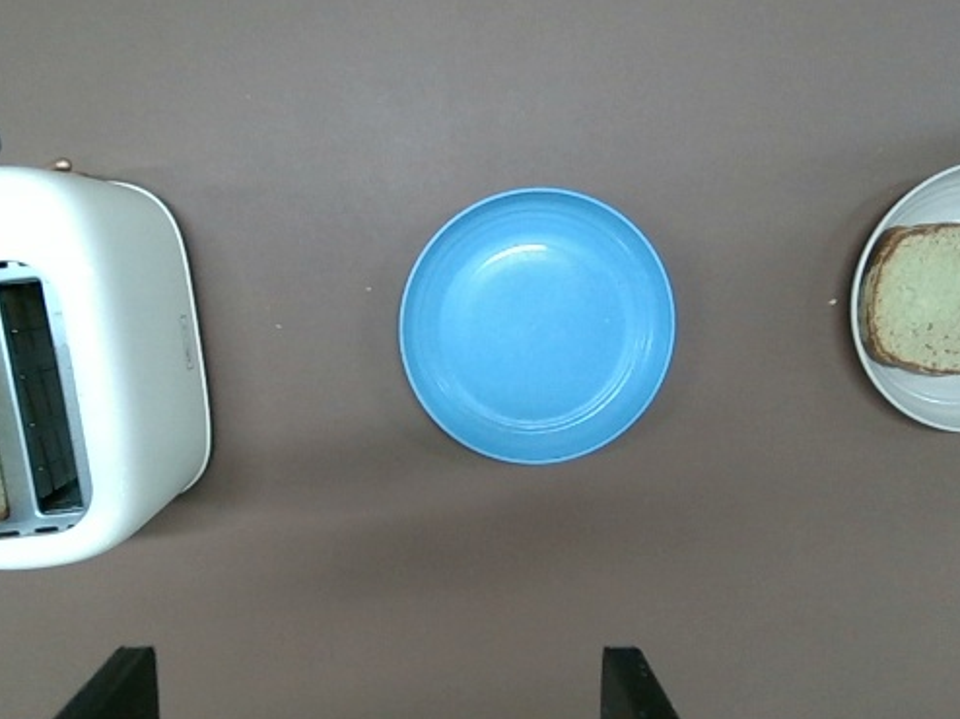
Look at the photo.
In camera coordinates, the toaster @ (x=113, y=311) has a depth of 16.1 in.
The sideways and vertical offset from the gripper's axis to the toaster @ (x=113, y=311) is 6.4 in left and 3.0 in up.
